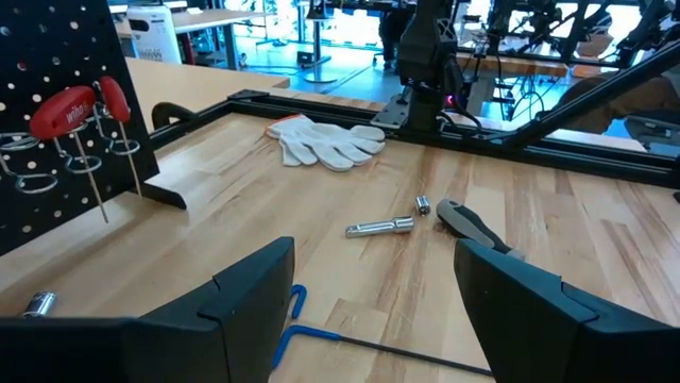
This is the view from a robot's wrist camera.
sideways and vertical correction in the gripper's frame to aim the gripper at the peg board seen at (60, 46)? It's 24.8 centimeters left and 7.5 centimeters up.
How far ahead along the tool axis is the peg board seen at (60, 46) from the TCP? Roughly 21.3 centimeters.
